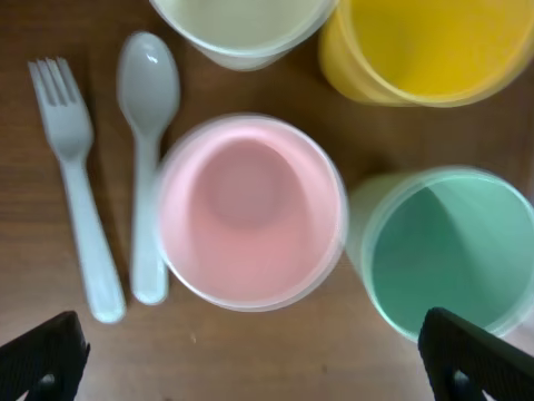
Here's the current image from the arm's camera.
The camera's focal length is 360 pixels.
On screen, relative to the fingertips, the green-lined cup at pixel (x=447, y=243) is higher.
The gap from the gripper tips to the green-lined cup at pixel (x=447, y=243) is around 150 mm.
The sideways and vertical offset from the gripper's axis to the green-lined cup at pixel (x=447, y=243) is 106 mm right and 37 mm down.
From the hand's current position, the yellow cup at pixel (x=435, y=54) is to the right.
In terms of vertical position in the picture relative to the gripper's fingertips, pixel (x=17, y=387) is further down.
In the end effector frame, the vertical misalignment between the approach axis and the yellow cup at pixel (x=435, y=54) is 59 mm up.
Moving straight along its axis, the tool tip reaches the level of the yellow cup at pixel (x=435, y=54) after 132 mm.
